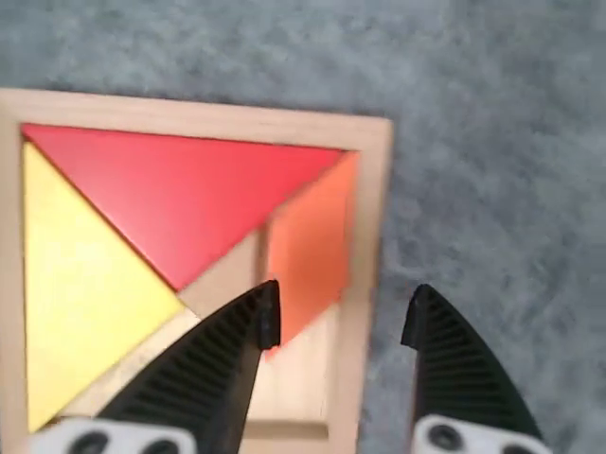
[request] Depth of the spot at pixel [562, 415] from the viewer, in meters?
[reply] 0.170 meters.
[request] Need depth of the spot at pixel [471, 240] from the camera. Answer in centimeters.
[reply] 15.8 centimeters.
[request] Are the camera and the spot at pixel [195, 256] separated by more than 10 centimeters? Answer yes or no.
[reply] Yes.
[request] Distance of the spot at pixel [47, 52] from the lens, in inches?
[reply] 5.9 inches.
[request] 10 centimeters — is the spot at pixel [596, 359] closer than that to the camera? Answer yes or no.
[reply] No.
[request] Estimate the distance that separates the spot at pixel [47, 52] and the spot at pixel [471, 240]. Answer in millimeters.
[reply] 164 millimeters.
